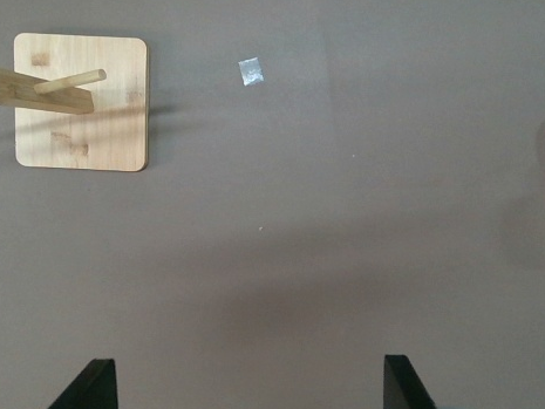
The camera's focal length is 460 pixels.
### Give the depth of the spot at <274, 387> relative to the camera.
approximately 597 mm

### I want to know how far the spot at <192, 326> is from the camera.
approximately 589 mm

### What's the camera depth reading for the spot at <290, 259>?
approximately 574 mm

